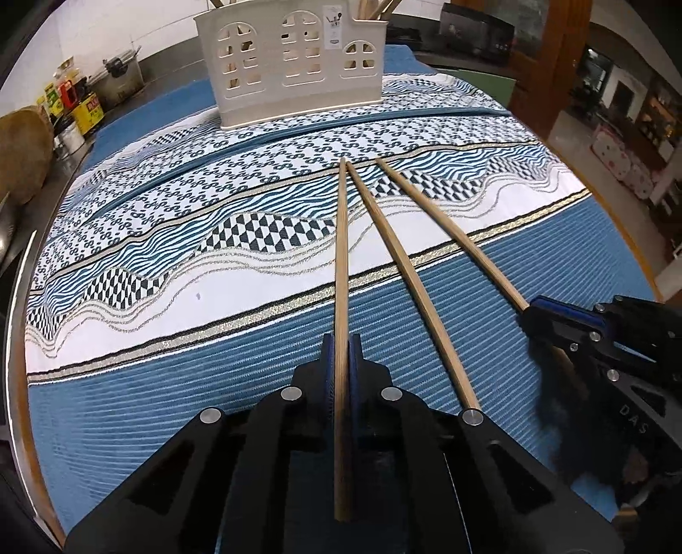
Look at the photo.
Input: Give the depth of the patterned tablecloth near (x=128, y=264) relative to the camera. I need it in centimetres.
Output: Approximately 15.3 centimetres.
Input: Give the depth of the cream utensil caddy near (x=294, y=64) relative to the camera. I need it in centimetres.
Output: Approximately 19.5 centimetres.
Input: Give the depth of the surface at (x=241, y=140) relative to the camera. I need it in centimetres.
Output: Approximately 21.3 centimetres.
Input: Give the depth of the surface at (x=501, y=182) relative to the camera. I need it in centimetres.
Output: Approximately 19.9 centimetres.
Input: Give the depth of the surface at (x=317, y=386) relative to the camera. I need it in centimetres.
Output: Approximately 8.7 centimetres.
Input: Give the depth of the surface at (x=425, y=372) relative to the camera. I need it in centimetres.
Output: Approximately 12.4 centimetres.
